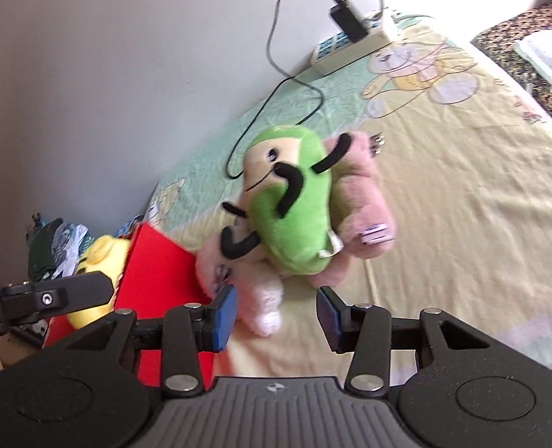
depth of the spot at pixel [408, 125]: 12.6 inches.
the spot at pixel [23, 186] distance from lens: 34.0 inches.
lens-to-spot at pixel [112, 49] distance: 21.6 inches.
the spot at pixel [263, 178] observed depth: 9.3 inches.
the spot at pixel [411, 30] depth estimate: 16.3 inches.
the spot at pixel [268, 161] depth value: 9.5 inches.
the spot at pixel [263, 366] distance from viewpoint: 10.7 inches.
